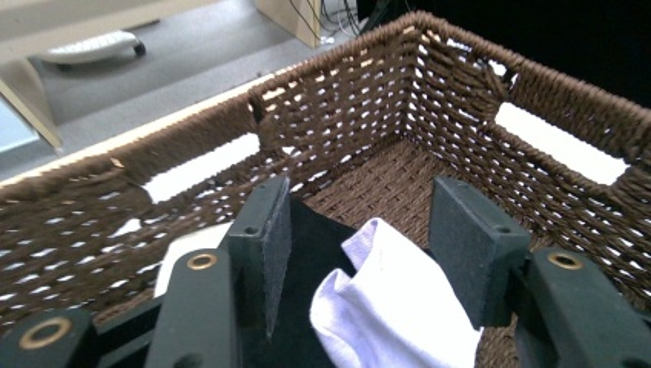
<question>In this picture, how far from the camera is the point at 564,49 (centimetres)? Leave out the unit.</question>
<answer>102</answer>
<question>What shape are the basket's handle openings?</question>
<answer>Long, rounded rectangles</answer>
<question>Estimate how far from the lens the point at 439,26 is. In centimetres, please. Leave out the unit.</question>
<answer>24</answer>
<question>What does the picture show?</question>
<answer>A robot gripper reaches into a brown woven basket holding a white cloth, something black and another pale item.</answer>
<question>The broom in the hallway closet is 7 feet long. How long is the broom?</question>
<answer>The broom is 7 feet long.</answer>
